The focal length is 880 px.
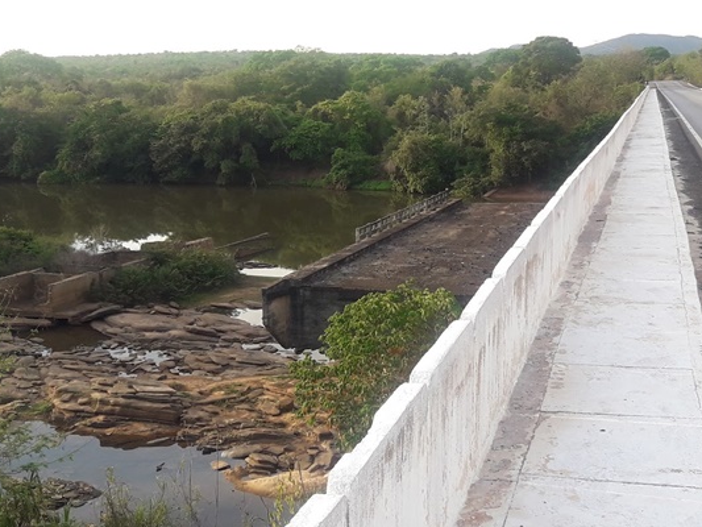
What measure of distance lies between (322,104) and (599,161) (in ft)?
208

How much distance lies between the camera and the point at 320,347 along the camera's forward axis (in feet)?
90.7

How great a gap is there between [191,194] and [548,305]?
2448 inches

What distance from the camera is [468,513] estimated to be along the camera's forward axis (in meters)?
4.75

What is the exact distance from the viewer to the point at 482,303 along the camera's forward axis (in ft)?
17.9

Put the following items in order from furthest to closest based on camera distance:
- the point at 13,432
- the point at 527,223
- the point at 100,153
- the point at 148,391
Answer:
the point at 100,153, the point at 527,223, the point at 148,391, the point at 13,432

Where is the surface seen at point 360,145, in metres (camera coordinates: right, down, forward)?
(0.77, -9.85, 73.19)

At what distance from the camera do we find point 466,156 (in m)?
66.5

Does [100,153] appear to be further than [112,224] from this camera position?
Yes

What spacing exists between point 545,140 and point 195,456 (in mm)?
48752

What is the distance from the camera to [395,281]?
1103 inches

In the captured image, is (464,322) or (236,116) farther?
(236,116)

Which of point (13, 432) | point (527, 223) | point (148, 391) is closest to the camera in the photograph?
point (13, 432)

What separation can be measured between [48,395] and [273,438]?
7.25 metres

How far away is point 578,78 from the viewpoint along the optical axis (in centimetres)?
7712

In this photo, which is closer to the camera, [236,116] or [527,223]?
[527,223]

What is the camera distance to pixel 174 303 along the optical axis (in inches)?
1358

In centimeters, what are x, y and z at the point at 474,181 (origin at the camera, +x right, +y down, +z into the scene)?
(894, -594, 6319)

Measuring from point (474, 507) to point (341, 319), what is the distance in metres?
10.3

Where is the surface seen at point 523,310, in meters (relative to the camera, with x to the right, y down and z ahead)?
(1.38, 0.37, 7.00)

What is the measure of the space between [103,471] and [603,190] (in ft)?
39.3

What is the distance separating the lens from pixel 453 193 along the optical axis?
6091cm

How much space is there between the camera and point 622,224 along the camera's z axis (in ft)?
42.5
